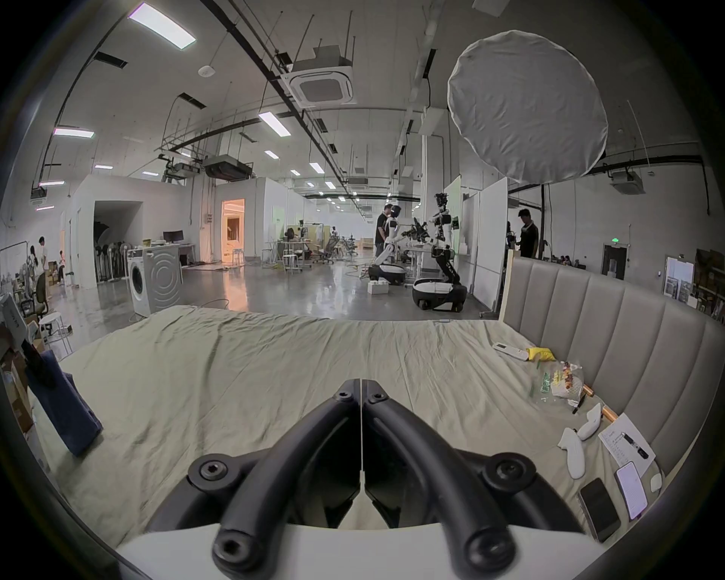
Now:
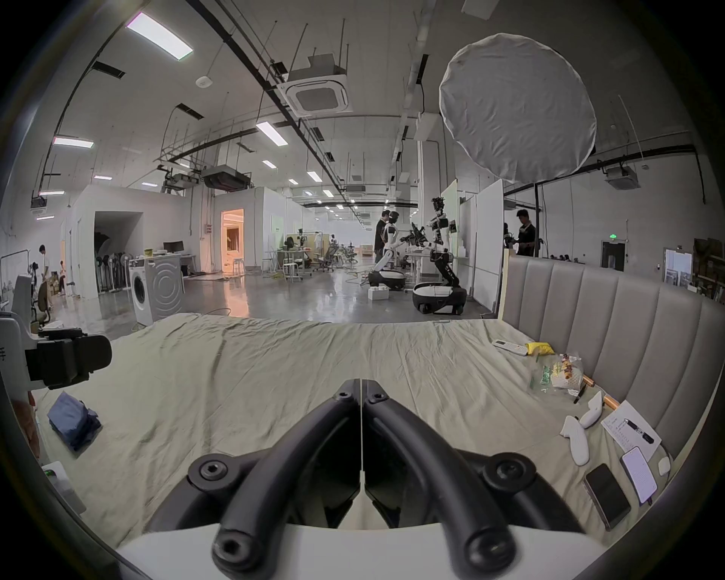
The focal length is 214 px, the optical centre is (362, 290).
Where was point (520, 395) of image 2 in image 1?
[520, 403]
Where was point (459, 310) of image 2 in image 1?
[459, 307]
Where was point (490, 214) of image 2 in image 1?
[493, 212]
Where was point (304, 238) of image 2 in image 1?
[305, 229]
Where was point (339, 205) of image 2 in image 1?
[341, 197]
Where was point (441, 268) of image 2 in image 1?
[442, 264]
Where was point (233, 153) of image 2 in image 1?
[235, 142]
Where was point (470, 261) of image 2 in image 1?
[471, 258]
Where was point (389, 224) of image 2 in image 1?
[390, 218]
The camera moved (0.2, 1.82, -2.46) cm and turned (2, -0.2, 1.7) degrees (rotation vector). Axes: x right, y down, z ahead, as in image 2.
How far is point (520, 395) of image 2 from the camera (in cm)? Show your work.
Match in image 1: (520, 403)
Lens distortion: too large to triangulate
Estimated depth ≈ 43.0 cm
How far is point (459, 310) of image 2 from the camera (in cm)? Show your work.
Match in image 1: (459, 307)
Lens distortion: small
Corrected for the turn = (459, 307) rotated by (-2, 0.2, -1.7) degrees = (461, 312)
Shift in x = 461 - 459 = 2 px, too small to triangulate
Estimated depth ≈ 263.5 cm
